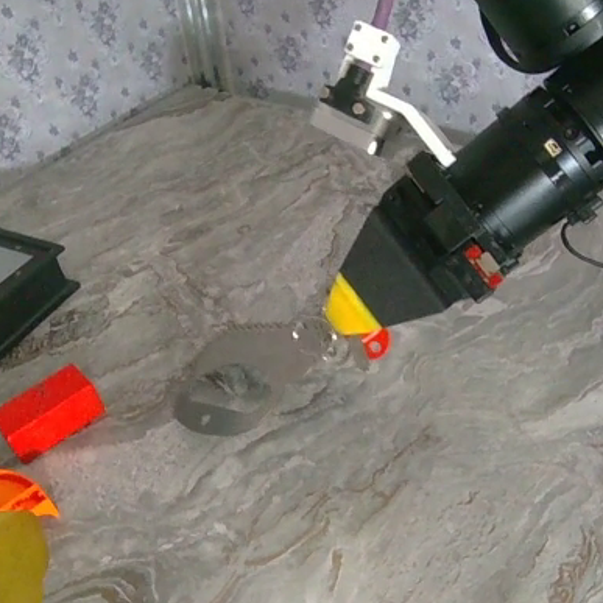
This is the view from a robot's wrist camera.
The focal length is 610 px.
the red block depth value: 38.8 cm
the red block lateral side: left
